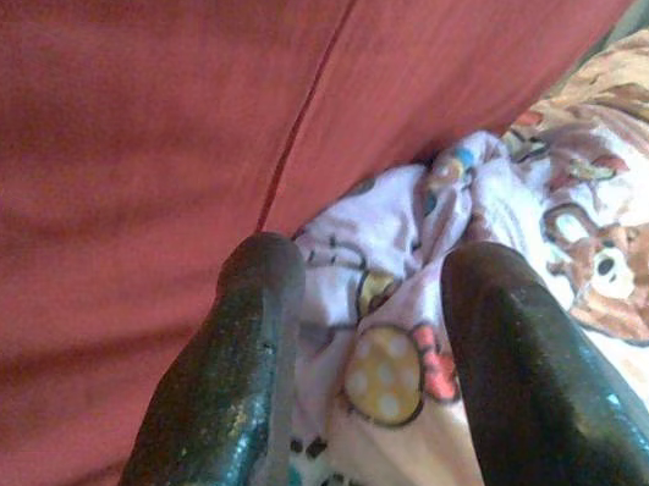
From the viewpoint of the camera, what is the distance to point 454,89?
1.270 feet

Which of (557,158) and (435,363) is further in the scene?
(557,158)

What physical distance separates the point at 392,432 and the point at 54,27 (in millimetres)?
288

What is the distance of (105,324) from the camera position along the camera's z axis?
7.60 inches

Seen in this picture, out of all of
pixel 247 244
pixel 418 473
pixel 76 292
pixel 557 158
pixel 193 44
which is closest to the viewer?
pixel 247 244

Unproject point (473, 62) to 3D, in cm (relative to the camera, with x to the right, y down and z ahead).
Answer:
(11.1, -13.5, 36.1)

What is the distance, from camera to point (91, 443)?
0.261 m

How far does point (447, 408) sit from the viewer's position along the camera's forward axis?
0.989ft

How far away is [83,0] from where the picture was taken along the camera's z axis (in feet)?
0.325

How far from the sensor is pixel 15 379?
17.2cm

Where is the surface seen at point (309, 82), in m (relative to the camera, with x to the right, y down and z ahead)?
(-0.006, -0.060, 0.183)

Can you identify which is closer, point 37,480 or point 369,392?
point 37,480

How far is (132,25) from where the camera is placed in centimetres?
11.1

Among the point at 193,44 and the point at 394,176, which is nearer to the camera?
the point at 193,44

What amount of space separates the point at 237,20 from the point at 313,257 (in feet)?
0.849

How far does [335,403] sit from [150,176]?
237mm

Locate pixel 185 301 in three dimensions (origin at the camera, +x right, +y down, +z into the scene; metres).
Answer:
(-0.070, 0.029, 0.246)

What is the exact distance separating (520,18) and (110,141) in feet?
1.057

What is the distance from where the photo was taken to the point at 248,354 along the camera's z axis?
0.207 ft

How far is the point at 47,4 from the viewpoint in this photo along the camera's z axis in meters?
0.095

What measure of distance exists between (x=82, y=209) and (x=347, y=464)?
0.261 metres

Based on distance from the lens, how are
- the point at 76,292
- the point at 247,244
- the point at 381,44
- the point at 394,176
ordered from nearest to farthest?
the point at 247,244, the point at 76,292, the point at 381,44, the point at 394,176

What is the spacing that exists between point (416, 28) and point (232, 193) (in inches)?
4.57
